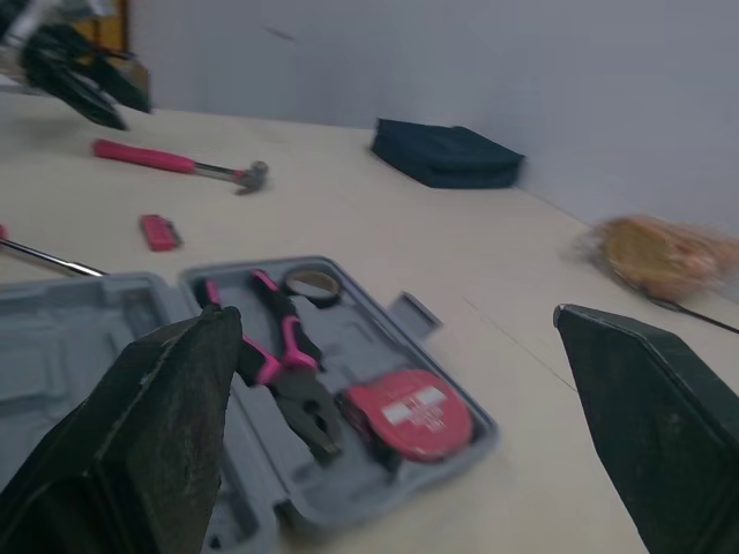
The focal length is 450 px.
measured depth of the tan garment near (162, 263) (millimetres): No tan garment visible
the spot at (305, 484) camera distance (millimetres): 192
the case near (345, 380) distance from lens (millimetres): 256
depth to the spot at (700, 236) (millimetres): 547
